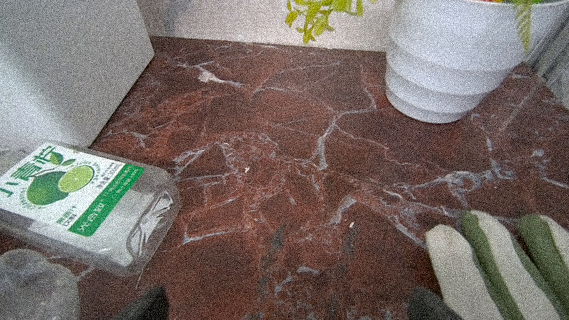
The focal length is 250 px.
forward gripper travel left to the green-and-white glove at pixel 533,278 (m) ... 0.044
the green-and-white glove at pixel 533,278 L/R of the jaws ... right
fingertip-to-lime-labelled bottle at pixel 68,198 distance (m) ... 0.160
